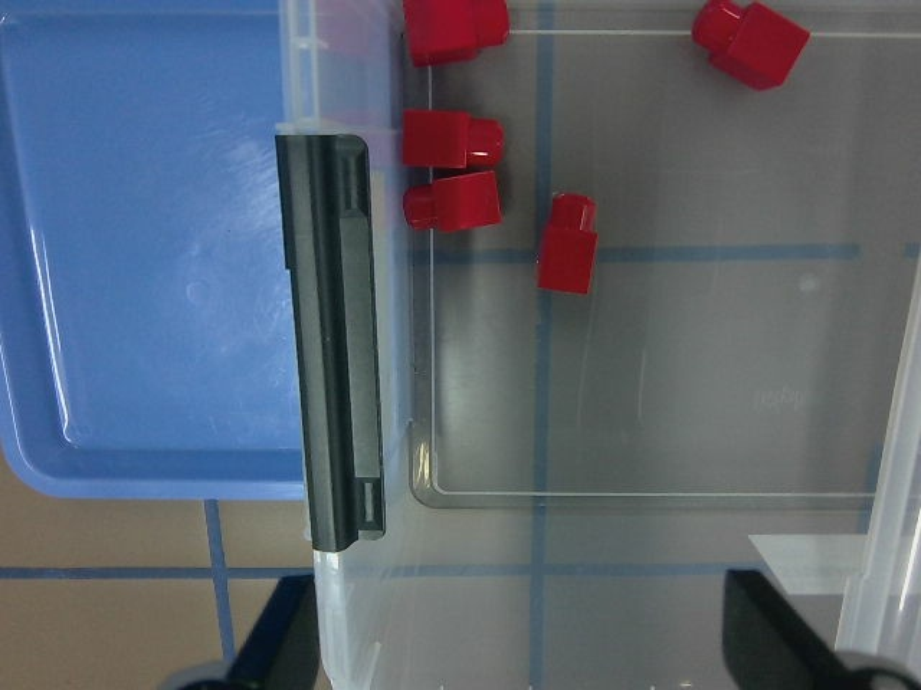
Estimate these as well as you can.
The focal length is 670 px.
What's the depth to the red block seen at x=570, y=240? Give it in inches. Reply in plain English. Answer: The distance between the lens and the red block seen at x=570, y=240 is 15.4in.
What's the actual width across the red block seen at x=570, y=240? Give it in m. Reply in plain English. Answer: A gripper closing on the red block seen at x=570, y=240 needs an opening of about 0.031m.
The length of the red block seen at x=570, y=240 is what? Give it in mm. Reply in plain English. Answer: Measured end to end, the red block seen at x=570, y=240 is approximately 58mm.
